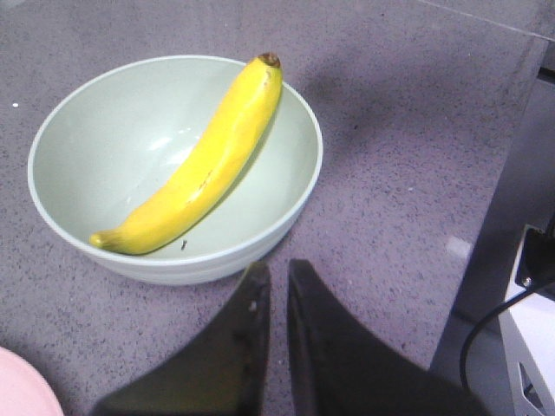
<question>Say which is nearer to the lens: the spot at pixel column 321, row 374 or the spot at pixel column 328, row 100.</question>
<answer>spot at pixel column 321, row 374</answer>
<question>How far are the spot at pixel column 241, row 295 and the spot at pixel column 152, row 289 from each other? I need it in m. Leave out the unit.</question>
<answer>0.253</answer>
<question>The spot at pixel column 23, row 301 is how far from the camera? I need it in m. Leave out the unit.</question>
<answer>0.311</answer>
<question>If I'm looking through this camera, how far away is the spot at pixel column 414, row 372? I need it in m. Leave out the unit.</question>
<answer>0.063</answer>
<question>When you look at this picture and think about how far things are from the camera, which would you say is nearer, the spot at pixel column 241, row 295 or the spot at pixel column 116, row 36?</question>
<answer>spot at pixel column 241, row 295</answer>
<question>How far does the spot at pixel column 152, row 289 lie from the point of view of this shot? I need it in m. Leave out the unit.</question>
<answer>0.323</answer>
